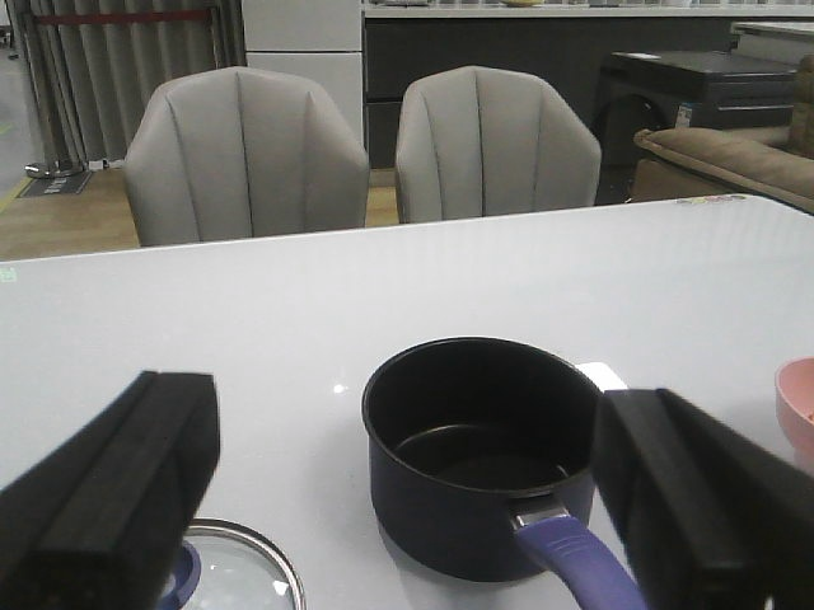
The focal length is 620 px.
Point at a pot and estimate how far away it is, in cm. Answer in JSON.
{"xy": [478, 422], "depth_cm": 52.6}
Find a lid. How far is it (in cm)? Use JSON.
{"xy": [244, 571], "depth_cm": 40.8}
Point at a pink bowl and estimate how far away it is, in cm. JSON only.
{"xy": [795, 375], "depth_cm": 53.1}
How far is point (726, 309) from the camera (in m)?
0.738
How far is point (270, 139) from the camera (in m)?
1.337
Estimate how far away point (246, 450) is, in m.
0.507
